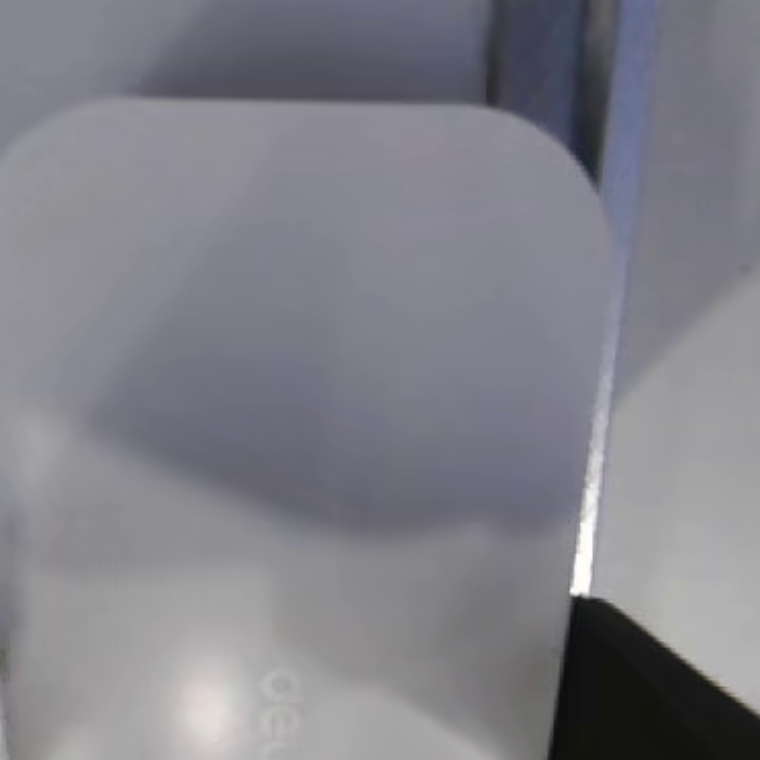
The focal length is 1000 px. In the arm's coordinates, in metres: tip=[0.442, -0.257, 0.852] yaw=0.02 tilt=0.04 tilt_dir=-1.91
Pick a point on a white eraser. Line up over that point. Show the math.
White eraser: at (282, 513)
Going straight down, the gripper lands at: (266, 663)
Gap right in the picture: about 0.002 m
Gap up in the picture: about 0.026 m
Picture right, in the arm's axes = (cos(yaw), sin(yaw)) = (cos(0.02), sin(0.02)) = (1.000, 0.020)
Picture up, in the arm's axes = (-sin(yaw), cos(yaw)) = (-0.020, 1.000)
Move = gap right * picture right + gap up * picture up = 0.002 * (1.000, 0.020) + 0.026 * (-0.020, 1.000) = (0.001, 0.026) m
New position = tip + move = (0.442, -0.257) + (0.001, 0.026) = (0.443, -0.231) m
Distance to move = sqrt(0.001^2 + 0.026^2) = 0.026 m
Lined up to begin with (within 0.02 m)? 0.026 >= 0.02, so no
